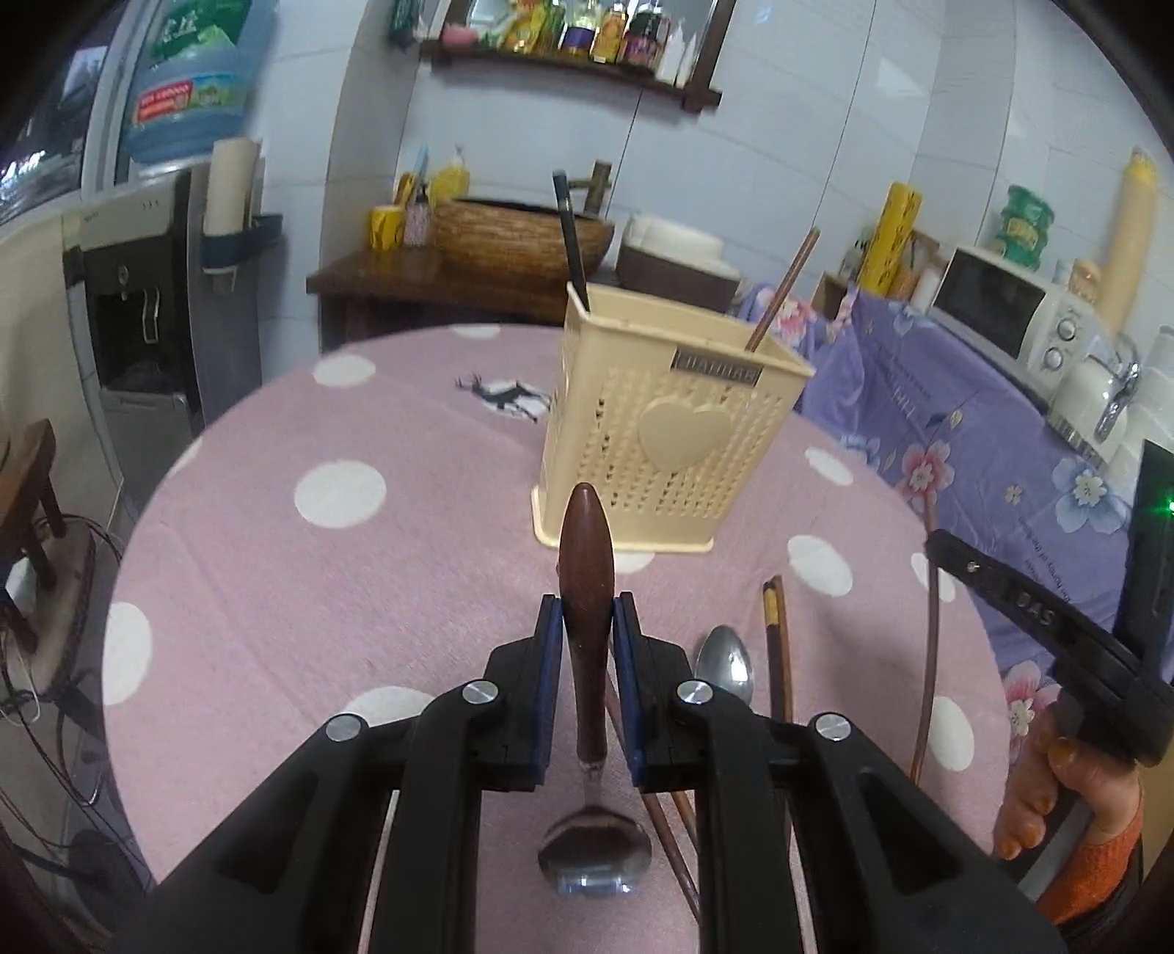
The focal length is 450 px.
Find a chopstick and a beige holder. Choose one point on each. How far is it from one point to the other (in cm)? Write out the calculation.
Chopstick: pixel (800, 256), depth ≈ 25.9 cm
Beige holder: pixel (666, 415), depth ≈ 23.7 cm
Offset across the image ≈ 16.4 cm
Depth offset = 25.9 − 23.7 = 2.2 cm
Total distance = √(offset across the image² + depth offset²) = √(16.4² + 2.2²) = 16.5 cm
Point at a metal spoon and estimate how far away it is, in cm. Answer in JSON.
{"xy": [723, 660], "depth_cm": 22.8}
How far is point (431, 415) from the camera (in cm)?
38.1
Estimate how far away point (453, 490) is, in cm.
31.5
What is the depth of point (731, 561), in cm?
32.4
